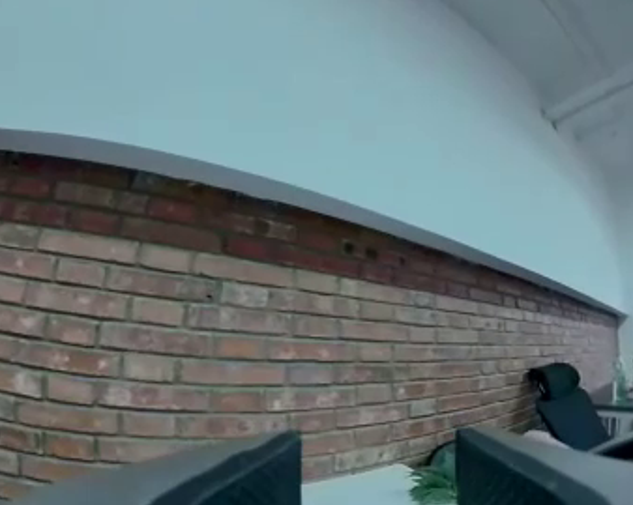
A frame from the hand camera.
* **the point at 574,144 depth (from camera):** 1882 mm
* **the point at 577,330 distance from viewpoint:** 1311 mm
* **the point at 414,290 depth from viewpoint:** 844 mm
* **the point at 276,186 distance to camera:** 628 mm
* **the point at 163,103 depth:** 558 mm
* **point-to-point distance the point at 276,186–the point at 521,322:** 1189 mm
